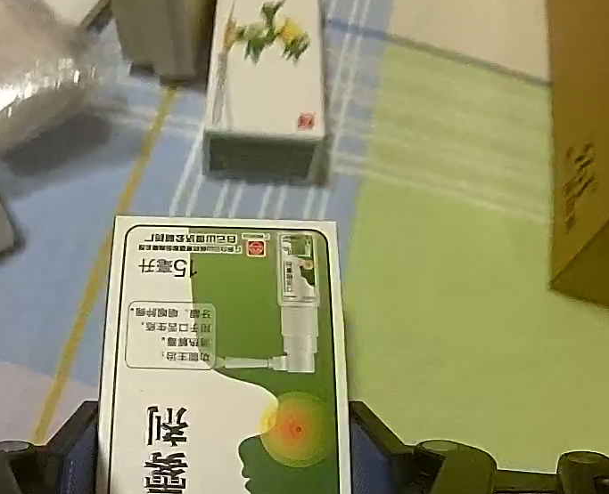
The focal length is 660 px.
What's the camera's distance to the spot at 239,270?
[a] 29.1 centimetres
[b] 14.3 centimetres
b
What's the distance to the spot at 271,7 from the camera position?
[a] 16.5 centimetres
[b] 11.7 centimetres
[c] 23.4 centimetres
c
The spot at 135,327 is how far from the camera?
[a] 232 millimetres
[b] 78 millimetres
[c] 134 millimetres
c
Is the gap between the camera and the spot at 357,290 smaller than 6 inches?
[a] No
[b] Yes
a
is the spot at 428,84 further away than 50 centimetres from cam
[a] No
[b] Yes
a
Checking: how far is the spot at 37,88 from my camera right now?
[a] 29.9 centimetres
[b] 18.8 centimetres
b
